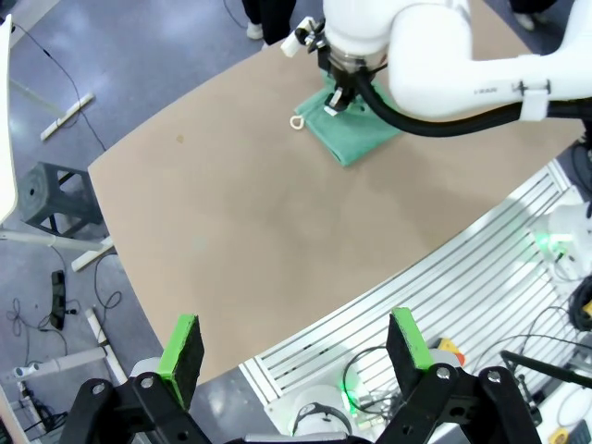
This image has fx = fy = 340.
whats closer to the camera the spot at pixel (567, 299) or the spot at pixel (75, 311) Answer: The spot at pixel (567, 299).
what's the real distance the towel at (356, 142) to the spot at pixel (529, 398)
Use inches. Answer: 31.8 inches.
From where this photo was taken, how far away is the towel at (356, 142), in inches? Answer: 26.9 inches.
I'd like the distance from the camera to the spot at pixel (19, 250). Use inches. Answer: 67.5 inches.
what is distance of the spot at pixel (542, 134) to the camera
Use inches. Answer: 25.5 inches.
